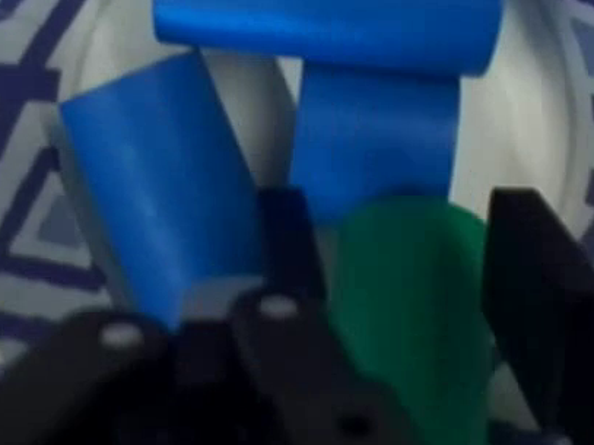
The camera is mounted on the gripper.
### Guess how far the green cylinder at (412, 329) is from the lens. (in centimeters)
Looks like 17.6 centimeters.

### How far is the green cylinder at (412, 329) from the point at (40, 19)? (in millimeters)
Roughly 88 millimeters in a straight line.

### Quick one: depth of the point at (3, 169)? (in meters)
It's 0.197 meters away.

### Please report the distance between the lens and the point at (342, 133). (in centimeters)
That's 19.2 centimeters.

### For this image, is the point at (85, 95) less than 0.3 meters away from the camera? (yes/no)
Yes.

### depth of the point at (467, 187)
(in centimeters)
21.6 centimeters from the camera.

